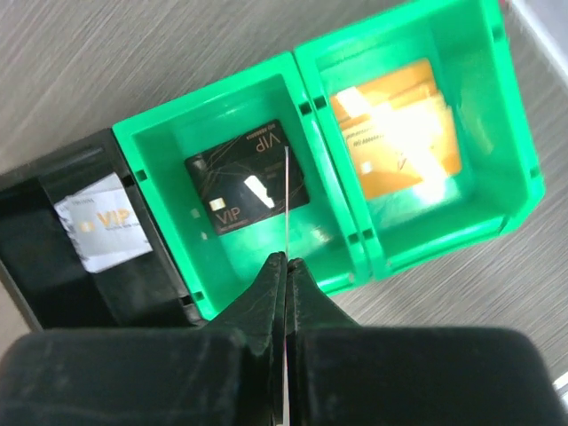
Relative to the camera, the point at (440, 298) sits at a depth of 34.5 centimeters.
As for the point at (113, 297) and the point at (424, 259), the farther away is the point at (113, 297).
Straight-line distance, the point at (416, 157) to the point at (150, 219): 20.9 centimeters.
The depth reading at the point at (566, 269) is 33.6 centimeters.
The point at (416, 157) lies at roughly 30.9 centimeters from the camera.
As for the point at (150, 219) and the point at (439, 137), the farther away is the point at (439, 137).
